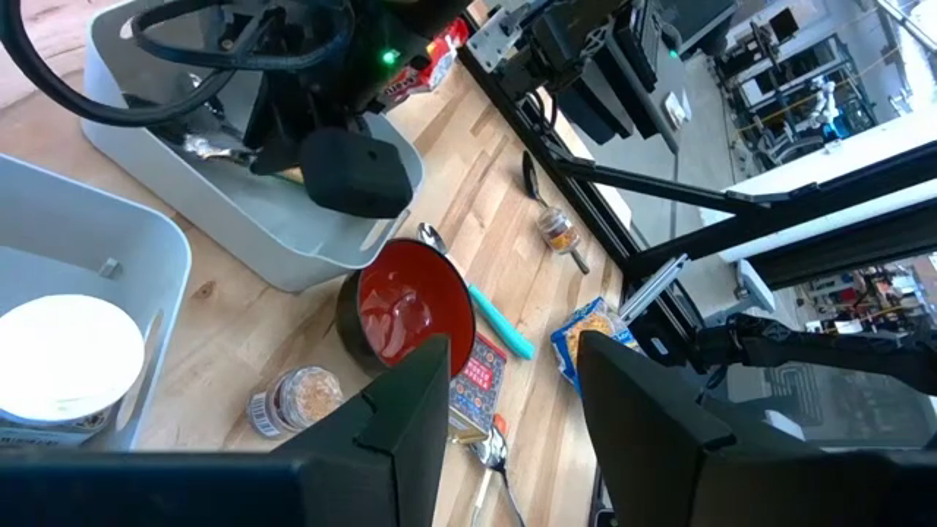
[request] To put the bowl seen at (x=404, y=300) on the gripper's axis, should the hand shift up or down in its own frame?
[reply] Down
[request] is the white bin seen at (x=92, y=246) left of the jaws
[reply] Yes
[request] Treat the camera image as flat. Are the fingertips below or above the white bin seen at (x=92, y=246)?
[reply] Below
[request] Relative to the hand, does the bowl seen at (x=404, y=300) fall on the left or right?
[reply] Left
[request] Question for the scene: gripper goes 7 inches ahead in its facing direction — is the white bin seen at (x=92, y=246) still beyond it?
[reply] No
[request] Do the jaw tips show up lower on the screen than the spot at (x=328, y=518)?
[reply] No
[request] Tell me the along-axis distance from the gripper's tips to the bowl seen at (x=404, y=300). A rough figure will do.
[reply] 10 inches
